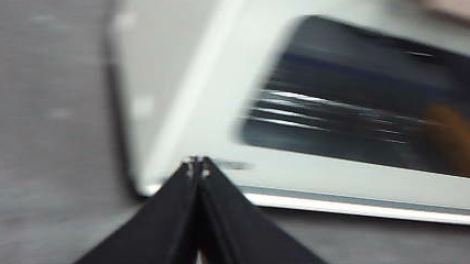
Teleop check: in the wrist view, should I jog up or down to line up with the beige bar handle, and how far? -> Up: 15 mm
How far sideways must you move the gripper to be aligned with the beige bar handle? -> Right: 129 mm
